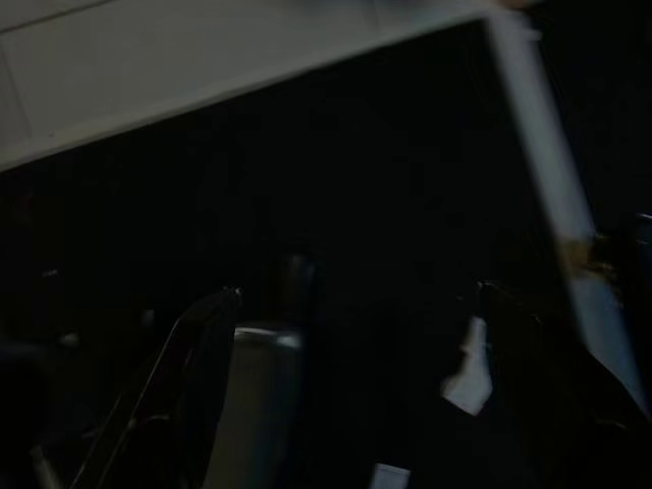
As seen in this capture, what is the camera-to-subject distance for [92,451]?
0.062 metres

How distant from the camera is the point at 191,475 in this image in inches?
2.83

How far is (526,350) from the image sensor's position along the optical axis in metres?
0.081

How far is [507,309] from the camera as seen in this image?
0.093 metres

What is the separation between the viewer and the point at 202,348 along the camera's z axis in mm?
80

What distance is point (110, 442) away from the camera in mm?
63

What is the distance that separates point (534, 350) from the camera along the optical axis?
79 mm

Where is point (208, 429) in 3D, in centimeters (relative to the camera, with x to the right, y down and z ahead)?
(-2.4, 3.9, 8.4)

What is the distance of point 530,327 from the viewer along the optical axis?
0.083 m

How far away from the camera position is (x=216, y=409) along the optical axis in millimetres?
90
